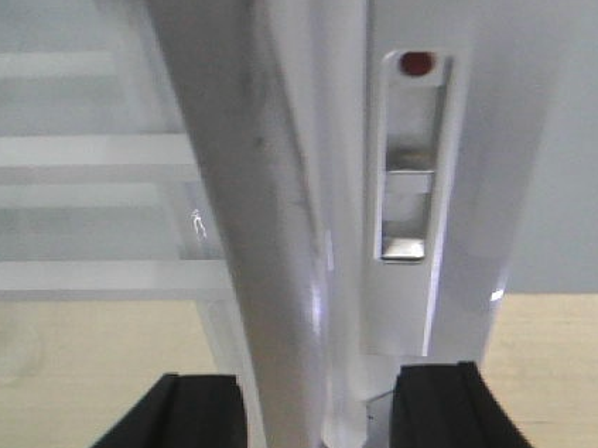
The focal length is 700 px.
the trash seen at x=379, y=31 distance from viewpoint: Not in this picture.
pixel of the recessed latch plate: x=409, y=161
